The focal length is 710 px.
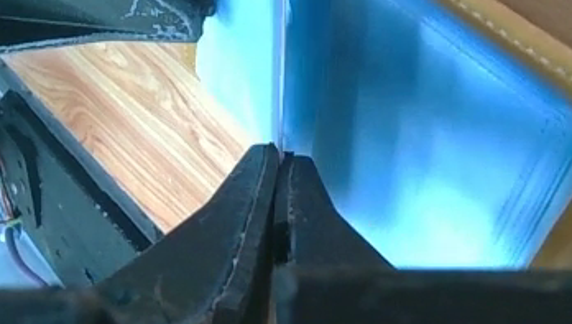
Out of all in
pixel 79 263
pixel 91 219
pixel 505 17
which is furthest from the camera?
pixel 79 263

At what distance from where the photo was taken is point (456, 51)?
0.135 m

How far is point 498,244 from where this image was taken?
147mm

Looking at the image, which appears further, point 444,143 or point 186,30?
point 186,30

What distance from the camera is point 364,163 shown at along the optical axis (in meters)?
0.172

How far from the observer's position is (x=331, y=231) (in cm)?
9.9

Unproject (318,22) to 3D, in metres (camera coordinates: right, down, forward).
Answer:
(0.007, -0.032, 0.159)

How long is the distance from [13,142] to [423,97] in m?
0.384

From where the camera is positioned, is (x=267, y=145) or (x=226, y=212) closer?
(x=226, y=212)

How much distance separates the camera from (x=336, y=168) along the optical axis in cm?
18.1

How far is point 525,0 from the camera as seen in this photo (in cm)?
13.8

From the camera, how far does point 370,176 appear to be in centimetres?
17.2

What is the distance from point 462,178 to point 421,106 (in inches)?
0.68

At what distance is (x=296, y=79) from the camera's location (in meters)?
0.169

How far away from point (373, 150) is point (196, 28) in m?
0.075

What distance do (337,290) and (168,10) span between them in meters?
0.182

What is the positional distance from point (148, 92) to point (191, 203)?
1.97 inches

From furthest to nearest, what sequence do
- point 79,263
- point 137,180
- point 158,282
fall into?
point 79,263 > point 137,180 > point 158,282

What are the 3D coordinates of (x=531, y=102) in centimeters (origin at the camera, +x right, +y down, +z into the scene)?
(4.5, -1.1, 12.7)

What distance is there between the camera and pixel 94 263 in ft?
1.461

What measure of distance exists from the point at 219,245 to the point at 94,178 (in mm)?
338

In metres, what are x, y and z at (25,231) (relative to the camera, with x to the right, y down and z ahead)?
(-0.196, 0.051, 0.546)

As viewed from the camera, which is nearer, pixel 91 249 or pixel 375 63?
pixel 375 63
